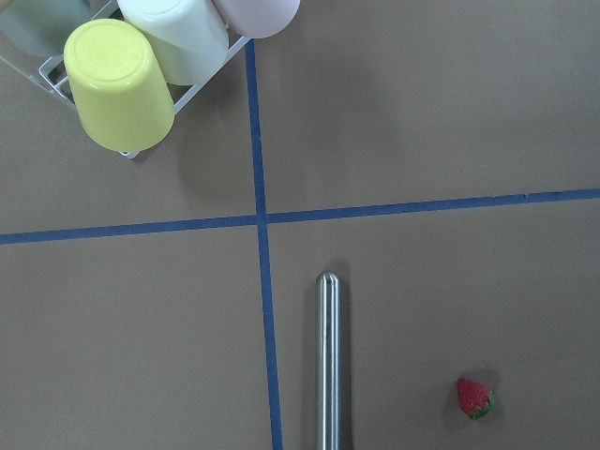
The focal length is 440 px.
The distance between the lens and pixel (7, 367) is 16.9 inches.
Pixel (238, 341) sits 16.8 inches from the camera.
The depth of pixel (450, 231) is 17.2 inches.
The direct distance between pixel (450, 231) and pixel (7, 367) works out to 18.1 inches.
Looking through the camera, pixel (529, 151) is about 17.4 inches away.
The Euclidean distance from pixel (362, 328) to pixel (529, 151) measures 9.7 inches.
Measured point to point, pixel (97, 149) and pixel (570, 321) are 19.8 inches apart.
